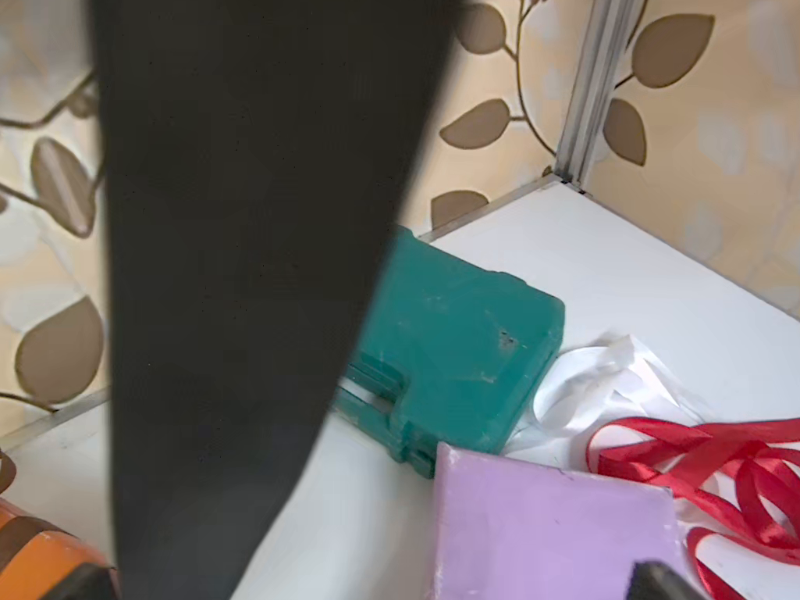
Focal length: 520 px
how far ahead of the gripper tips is the red ribbon along its axis
Give it in cm. Number only.
23

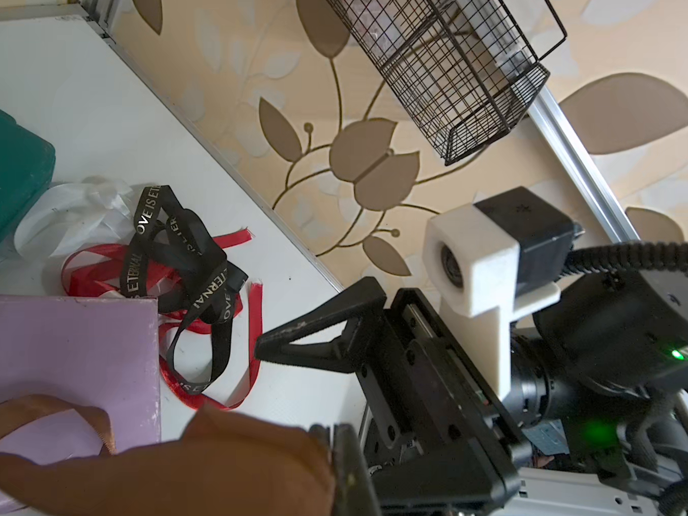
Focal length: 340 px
how far ahead of the gripper tips is the lilac box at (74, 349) along its axis
Give it in cm. Number only.
14

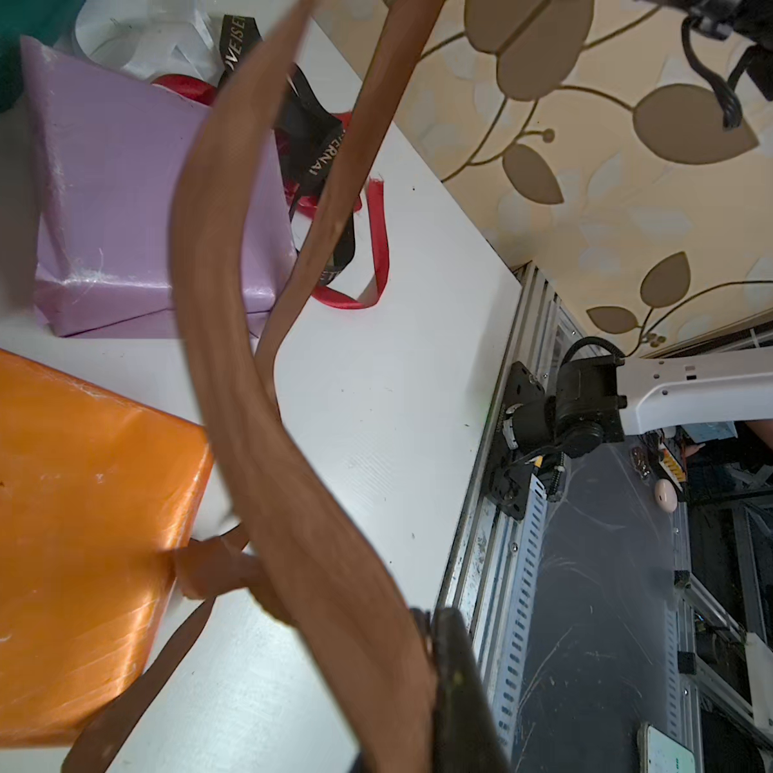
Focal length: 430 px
how far ahead of the gripper tips is the lilac box at (114, 127) along its axis
Give it in cm. Number only.
22

